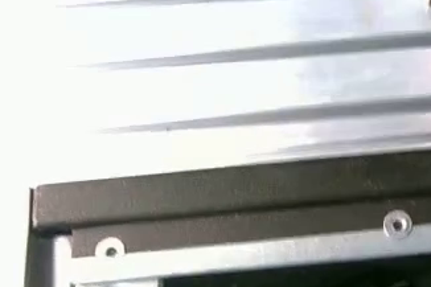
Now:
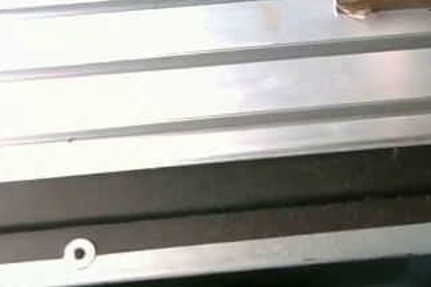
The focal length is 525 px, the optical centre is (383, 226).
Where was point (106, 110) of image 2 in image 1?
[206, 100]
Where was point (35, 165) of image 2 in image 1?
[138, 154]
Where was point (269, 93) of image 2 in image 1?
[366, 83]
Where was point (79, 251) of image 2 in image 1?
[397, 224]
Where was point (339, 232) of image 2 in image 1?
out of view
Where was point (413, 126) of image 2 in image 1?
out of view
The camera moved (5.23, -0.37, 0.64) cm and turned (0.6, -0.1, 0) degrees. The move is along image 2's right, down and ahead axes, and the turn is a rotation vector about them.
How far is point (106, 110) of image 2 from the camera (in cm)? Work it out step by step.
Match in image 1: (206, 100)
Lens distortion: small
Corrected for the turn = (206, 100) rotated by (-0.6, 0.1, 0) degrees = (207, 106)
Parallax in x = 207 - 106 = 101 px
Pixels from centre = 207 - 383 = -176 px
Depth = (focal length * move right - pixels from centre * move ahead) / parallax = (525 * 5.23 - (-176) * 0.64) / 101 = (2745.75 - (-112.64)) / 101 = 2858.39 / 101 = 28.3 cm
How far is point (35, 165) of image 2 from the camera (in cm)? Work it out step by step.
Match in image 1: (138, 154)
Lens distortion: too large to triangulate
Depth ~ 26.9 cm
